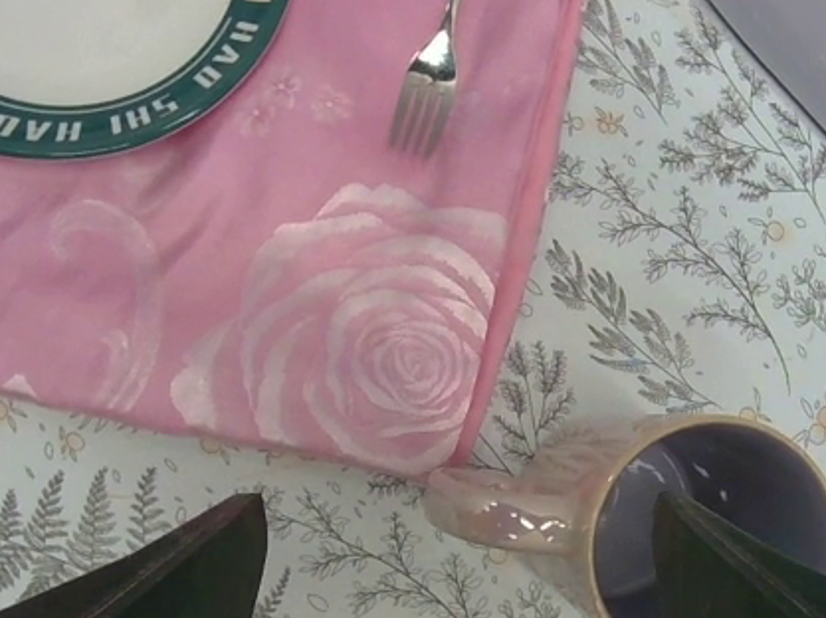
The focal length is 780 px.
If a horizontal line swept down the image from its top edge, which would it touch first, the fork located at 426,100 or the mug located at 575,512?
the fork
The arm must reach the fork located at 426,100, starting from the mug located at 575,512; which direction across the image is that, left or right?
left
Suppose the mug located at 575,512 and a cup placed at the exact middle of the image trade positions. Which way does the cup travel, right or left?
right
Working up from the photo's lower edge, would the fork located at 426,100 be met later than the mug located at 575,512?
yes
